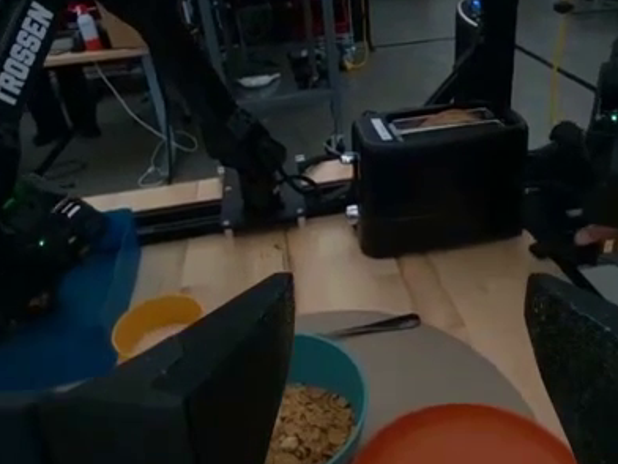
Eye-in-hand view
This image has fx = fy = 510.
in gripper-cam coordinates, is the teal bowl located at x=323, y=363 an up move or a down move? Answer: down
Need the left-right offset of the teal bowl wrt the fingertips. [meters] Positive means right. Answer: -0.057
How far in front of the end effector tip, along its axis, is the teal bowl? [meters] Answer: 0.294
